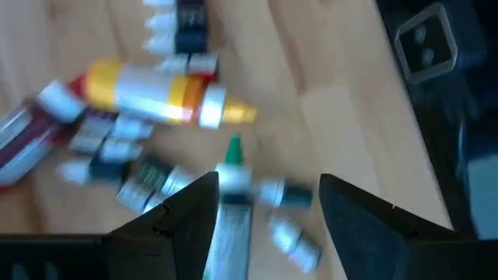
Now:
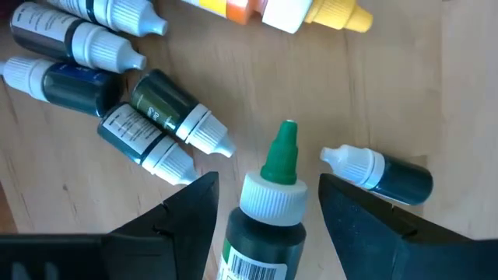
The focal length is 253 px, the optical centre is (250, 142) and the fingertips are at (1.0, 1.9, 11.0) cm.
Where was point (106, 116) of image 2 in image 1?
[120, 190]
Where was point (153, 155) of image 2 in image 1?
[149, 204]
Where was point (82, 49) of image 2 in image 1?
[108, 152]
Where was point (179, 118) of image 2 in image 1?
[165, 175]
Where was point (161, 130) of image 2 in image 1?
[152, 189]
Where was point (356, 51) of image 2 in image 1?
[257, 128]
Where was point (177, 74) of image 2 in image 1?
[160, 155]
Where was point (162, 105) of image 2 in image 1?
[154, 171]
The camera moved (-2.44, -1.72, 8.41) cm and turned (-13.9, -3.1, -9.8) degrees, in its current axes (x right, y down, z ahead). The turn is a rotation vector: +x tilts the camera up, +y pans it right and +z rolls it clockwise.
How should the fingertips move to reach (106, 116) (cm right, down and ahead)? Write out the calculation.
Same point in image 1: (120, 190)
Lens distortion: small
With the camera's turn undone = (120, 190) rotated by (13.9, 3.1, 9.8) degrees = (137, 107)
Disparity in x = 137 - 106 = 31 px
Pixels from centre = 137 - 250 = -113 px
Depth = (focal length * move right - pixels from centre * move ahead) / disparity = (253 * (-2.44) - (-113) * 8.41) / 31 = (-617.32 - (-950.33)) / 31 = 333.01 / 31 = 10.7 cm
Right of the camera = (x - centre x) * depth / focal length = (106 - 250) * 10.7 / 253 = -6.1 cm
Down from the camera = (y - centre y) * depth / focal length = (116 - 142) * 10.7 / 253 = -1.1 cm
Offset = (right, down, depth) - fingertips = (-6.1, -1.1, 10.7) - (1.0, 1.9, 11.0) = (-7.1, -3.0, -0.3) cm
If I closed now, would that point be between the fingertips? no
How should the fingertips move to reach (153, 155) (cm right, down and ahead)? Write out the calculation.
Same point in image 1: (149, 204)
Lens distortion: small
With the camera's turn undone = (149, 204) rotated by (13.9, 3.1, 9.8) degrees = (163, 125)
Disparity in y = 125 - 155 = -30 px
Pixels from centre = 125 - 142 = -17 px
Depth = (focal length * move down - pixels from centre * move ahead) / disparity = (253 * (-1.72) - (-17) * 8.41) / (-30) = (-435.16 - (-142.97)) / (-30) = -292.19 / (-30) = 9.7 cm
Right of the camera = (x - centre x) * depth / focal length = (153 - 250) * 9.7 / 253 = -3.7 cm
Down from the camera = (y - centre y) * depth / focal length = (155 - 142) * 9.7 / 253 = 0.5 cm
Offset = (right, down, depth) - fingertips = (-3.7, 0.5, 9.7) - (1.0, 1.9, 11.0) = (-4.7, -1.4, -1.3) cm
If I closed now, would that point be between the fingertips? maybe
